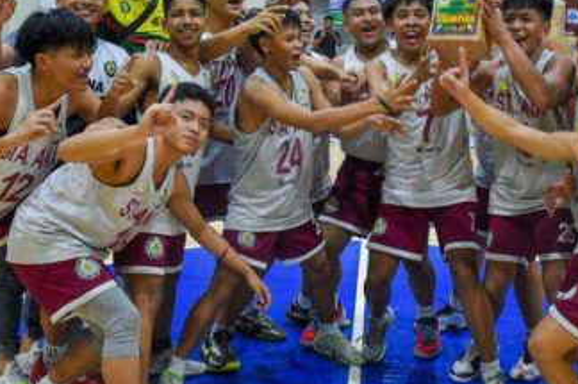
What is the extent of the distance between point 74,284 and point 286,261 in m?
1.33

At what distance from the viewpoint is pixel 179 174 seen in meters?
4.08

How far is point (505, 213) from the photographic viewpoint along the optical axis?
4364mm

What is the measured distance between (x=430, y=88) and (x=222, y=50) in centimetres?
107

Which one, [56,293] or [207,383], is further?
[207,383]

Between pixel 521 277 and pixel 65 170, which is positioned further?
pixel 521 277

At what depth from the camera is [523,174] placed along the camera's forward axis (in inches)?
170

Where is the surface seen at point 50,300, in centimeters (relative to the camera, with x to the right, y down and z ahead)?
(-96, 44, 377)

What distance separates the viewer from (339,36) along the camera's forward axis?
1792cm

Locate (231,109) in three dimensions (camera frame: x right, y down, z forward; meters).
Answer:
(-0.30, -0.44, 4.81)

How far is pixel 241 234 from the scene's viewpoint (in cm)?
462

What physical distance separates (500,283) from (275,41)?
65.5 inches

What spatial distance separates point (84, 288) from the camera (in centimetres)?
370

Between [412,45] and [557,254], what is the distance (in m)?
1.29

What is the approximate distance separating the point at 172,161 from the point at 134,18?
120 cm

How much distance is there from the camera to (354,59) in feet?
17.3

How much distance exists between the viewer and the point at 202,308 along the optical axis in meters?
4.44

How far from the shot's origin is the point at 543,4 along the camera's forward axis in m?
4.22

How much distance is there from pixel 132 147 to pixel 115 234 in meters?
0.48

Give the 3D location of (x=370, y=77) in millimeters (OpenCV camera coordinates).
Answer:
(420, -590, 4569)

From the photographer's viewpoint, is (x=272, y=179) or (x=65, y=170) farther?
(x=272, y=179)
